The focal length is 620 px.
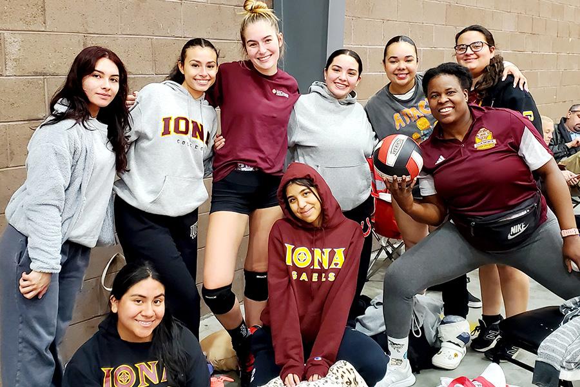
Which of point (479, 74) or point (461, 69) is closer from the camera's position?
point (461, 69)

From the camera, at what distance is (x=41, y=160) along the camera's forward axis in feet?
6.72

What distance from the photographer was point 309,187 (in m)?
2.55

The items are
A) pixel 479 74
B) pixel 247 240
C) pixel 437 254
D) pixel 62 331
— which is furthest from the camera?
pixel 247 240

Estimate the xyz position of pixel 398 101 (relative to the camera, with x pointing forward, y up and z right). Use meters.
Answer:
(2.98, 0.44, 0.53)

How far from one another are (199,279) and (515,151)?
1920 mm

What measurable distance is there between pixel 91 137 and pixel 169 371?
872 mm

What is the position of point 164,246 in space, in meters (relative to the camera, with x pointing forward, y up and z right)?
(2.49, -0.21, -0.51)

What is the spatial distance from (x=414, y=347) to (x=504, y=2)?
4324mm

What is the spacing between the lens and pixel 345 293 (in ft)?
8.29

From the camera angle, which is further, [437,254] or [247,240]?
[247,240]

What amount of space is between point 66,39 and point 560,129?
483cm

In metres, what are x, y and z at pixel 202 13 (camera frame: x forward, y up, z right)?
(3.40, 0.99, -0.48)

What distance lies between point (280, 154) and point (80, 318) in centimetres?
133

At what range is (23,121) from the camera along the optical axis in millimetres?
2768

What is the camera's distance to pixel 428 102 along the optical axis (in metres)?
2.66

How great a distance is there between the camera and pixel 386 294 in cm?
275

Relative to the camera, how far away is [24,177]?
9.12 feet

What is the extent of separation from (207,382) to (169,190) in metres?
0.75

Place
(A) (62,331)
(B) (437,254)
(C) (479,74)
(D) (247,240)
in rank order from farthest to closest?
(D) (247,240) → (C) (479,74) → (B) (437,254) → (A) (62,331)

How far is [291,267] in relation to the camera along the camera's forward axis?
100 inches

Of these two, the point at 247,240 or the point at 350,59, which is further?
the point at 247,240

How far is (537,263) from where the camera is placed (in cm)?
260
